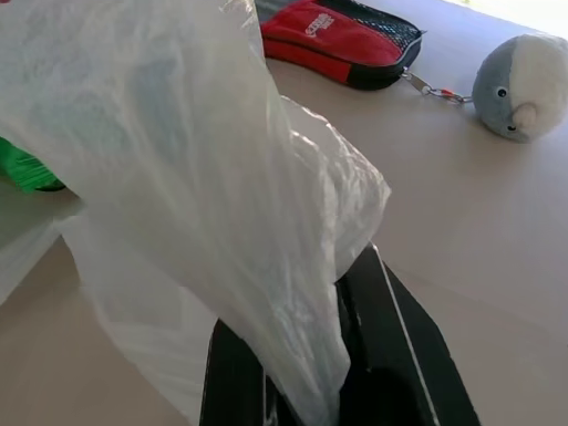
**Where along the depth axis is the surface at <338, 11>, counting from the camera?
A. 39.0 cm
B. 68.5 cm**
A.

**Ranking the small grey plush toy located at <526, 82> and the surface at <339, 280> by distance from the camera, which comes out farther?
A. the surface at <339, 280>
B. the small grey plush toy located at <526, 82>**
B.

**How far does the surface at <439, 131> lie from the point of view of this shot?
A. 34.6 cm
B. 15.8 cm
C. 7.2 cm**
A.

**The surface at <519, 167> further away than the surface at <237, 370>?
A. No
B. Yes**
B.

